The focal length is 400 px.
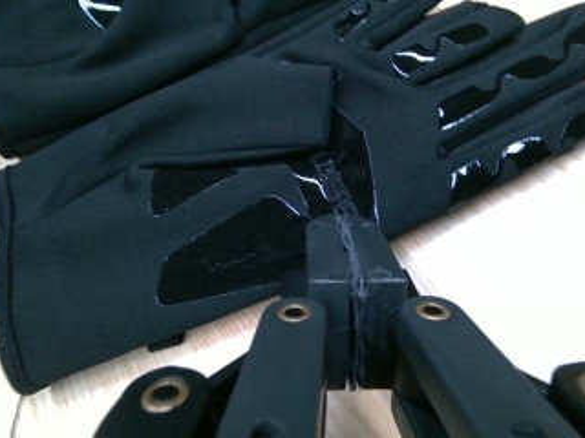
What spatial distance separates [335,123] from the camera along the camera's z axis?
15.4 centimetres

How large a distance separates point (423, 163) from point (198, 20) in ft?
0.446

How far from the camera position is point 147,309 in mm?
120

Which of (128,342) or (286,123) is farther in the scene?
(286,123)

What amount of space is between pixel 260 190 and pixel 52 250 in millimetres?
73

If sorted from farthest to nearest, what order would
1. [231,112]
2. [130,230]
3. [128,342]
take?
[231,112]
[130,230]
[128,342]

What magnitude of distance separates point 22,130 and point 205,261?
0.128 metres

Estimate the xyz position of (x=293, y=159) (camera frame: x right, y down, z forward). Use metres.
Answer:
(0.000, -0.023, 0.151)

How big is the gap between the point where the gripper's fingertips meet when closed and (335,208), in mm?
25

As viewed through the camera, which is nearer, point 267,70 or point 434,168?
point 434,168

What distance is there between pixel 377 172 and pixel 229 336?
0.072 meters

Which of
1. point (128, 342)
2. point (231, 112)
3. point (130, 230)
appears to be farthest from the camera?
point (231, 112)

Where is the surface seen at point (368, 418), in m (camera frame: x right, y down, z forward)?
(0.018, 0.046, 0.090)

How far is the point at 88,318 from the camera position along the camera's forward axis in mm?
119

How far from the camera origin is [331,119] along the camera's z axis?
156 mm

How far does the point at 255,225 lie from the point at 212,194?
0.021 meters

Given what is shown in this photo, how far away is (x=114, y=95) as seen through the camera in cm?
18.7

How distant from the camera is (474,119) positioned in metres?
0.136

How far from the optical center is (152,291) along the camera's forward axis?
0.405ft

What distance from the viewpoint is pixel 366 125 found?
14.9 cm

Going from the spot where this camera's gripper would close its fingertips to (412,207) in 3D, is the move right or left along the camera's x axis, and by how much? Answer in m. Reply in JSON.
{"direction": "right", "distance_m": 0.026}

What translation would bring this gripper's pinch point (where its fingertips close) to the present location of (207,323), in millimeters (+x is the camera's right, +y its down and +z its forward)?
(-38, 23, 7)

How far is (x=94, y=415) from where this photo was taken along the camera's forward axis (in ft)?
0.366

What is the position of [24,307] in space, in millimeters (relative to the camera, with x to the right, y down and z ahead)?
(-81, 27, 122)

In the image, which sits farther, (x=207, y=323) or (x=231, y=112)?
(x=231, y=112)

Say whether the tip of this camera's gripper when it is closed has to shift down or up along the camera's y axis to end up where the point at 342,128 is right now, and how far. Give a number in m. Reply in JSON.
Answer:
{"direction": "up", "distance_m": 0.043}

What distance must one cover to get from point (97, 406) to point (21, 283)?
0.047 metres
